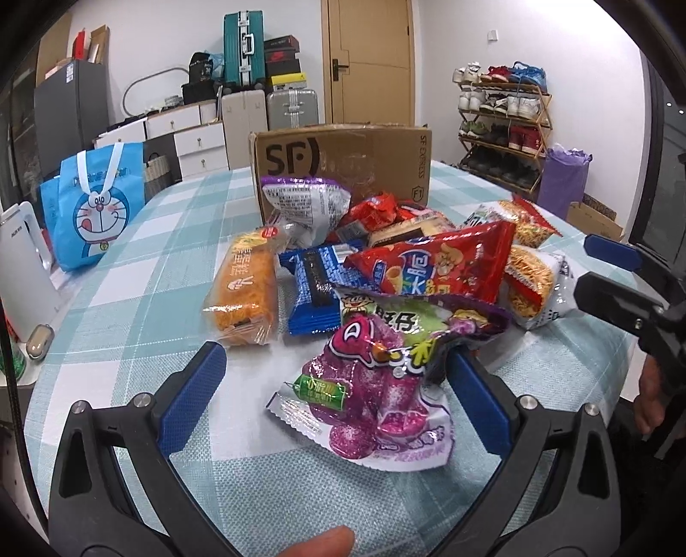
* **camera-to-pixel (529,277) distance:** 15.6cm
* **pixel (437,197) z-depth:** 46.0cm
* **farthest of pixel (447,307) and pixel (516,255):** pixel (516,255)
